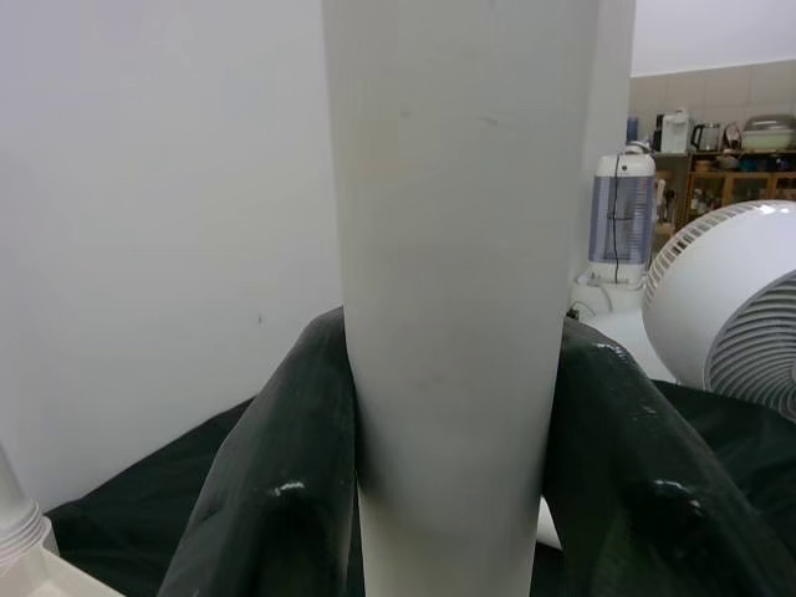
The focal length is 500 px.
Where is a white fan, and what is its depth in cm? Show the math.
Pixel: (719, 292)
Endpoints: (719, 209), (719, 392)
Size in pixels = 392 − 209 = 183 px
Real size ≈ 22.8 cm
Distance from the camera = focal length × real size / size in pixels = 500 × 22.8 / 183 = 62.3 cm
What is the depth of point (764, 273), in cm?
54.3
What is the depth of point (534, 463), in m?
0.07
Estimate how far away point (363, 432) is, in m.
0.07
